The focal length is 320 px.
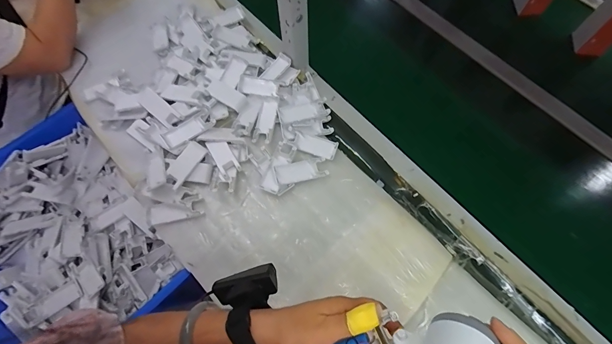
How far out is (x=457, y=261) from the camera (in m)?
0.559

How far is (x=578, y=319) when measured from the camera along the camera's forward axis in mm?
527

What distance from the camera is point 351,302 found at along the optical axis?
32.2 centimetres

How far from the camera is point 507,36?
0.901 m

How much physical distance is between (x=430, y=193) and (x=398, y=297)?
20.6cm

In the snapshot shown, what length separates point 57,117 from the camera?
0.743 m

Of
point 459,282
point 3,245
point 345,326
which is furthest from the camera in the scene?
point 3,245

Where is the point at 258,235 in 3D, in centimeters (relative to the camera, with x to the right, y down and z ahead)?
(-8.6, 11.6, 58.1)

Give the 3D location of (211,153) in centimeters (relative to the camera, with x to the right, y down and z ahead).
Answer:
(-18.4, -3.6, 62.0)

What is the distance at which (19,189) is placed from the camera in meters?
0.727

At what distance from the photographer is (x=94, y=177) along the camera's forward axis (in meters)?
0.777

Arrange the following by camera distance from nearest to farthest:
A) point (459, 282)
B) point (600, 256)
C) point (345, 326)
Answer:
point (345, 326), point (459, 282), point (600, 256)

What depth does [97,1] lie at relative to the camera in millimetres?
849

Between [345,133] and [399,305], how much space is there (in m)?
0.338

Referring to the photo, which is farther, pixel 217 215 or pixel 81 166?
pixel 81 166

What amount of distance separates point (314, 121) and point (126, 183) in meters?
0.444

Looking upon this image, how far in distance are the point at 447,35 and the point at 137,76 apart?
2.523 ft

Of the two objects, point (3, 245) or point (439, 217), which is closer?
point (439, 217)

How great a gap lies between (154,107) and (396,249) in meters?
0.545

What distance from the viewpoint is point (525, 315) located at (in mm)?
526

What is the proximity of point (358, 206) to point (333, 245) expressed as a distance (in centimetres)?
8.6

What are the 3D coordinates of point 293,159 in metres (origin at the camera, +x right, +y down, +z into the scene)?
(-0.025, -0.025, 0.617)

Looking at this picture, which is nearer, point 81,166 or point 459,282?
point 459,282
